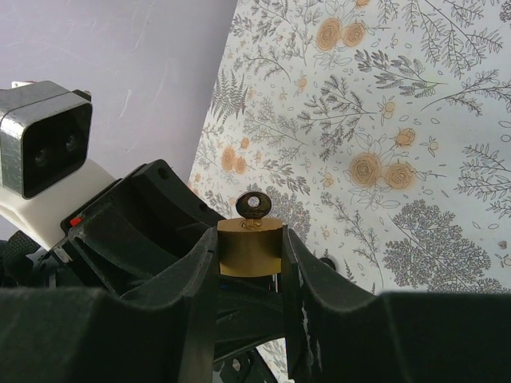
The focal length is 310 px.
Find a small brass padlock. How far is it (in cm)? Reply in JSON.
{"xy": [252, 227], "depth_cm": 13.7}
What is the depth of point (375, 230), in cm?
34.1
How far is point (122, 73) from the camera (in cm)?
55.4
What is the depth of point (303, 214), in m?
0.424
